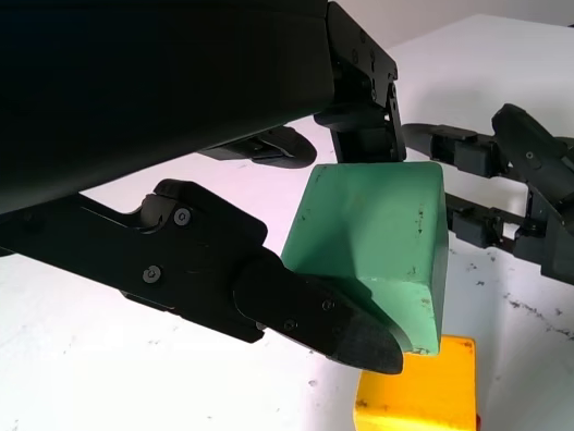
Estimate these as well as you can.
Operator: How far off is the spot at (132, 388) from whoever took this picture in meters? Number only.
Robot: 0.298
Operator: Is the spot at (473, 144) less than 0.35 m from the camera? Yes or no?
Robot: Yes
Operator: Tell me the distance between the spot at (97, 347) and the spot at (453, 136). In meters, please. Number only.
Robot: 0.296
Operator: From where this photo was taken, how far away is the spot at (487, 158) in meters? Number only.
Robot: 0.263
